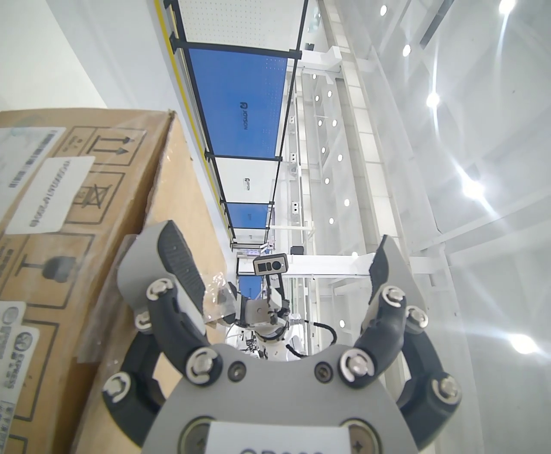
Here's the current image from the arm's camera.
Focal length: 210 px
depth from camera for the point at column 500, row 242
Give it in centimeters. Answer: 307.6
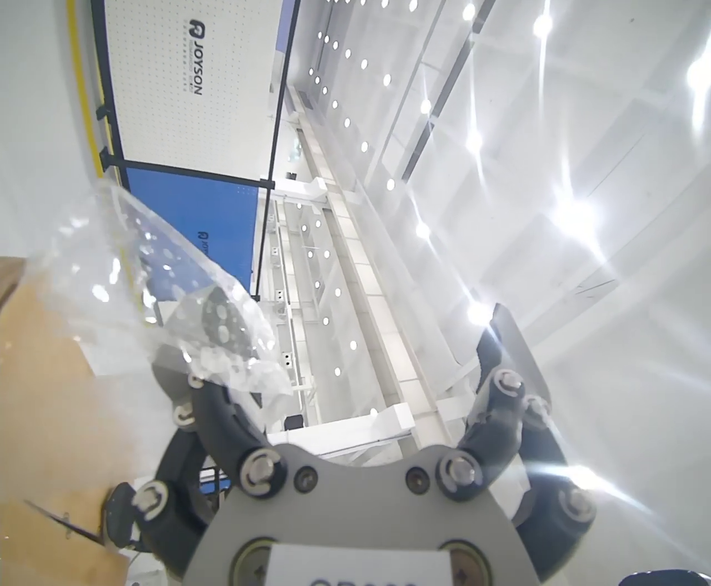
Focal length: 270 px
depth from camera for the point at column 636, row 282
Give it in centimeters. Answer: 303.4
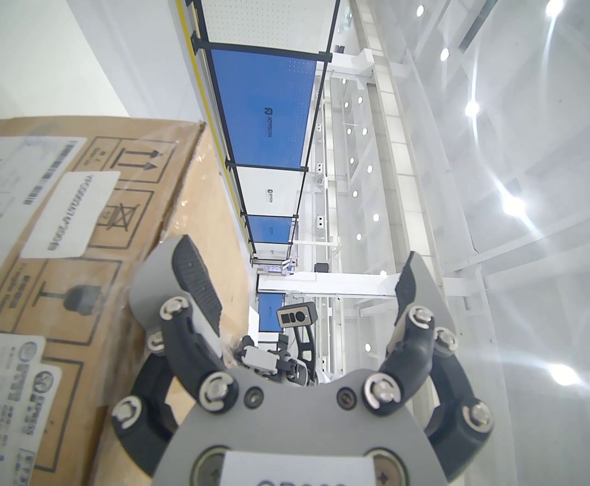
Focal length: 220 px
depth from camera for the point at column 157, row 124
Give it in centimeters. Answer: 12.5
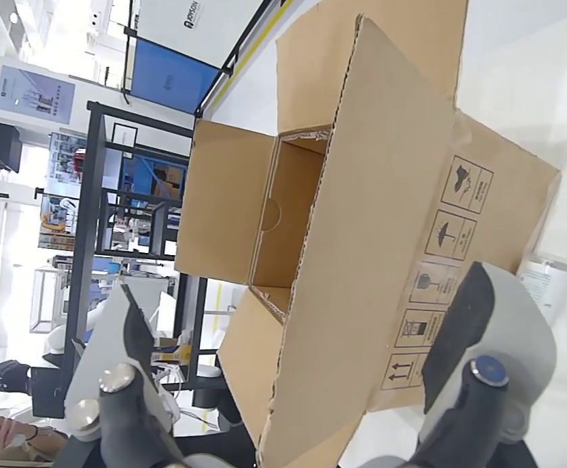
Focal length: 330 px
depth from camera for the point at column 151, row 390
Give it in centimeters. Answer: 8.2
